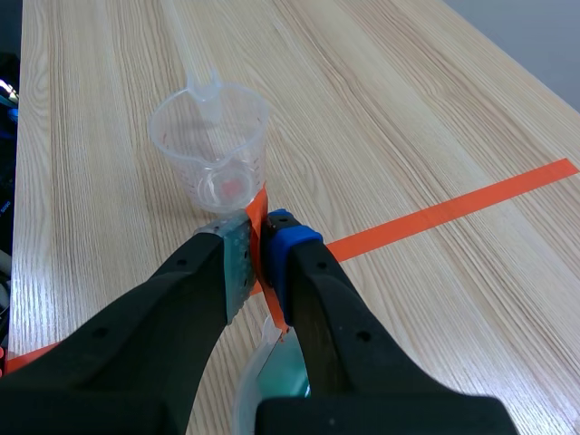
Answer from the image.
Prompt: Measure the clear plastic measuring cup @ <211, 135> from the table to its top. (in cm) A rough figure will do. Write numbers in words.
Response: Eight centimetres

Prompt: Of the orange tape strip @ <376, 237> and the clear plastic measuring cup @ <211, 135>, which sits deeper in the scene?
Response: The clear plastic measuring cup

